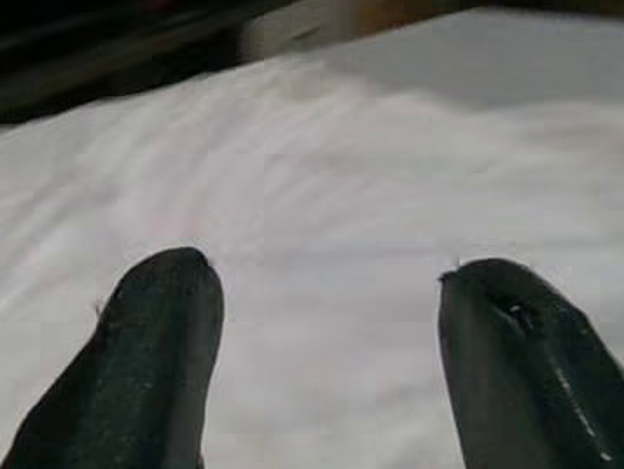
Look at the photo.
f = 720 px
The 3D distance between point [228, 179] and point [497, 326] comes to 41.3 centimeters.
Relative to the camera, point [317, 459] sits at a depth of 22.8 centimeters.
The distance between the lens and point [16, 259] is 35.1 centimeters.
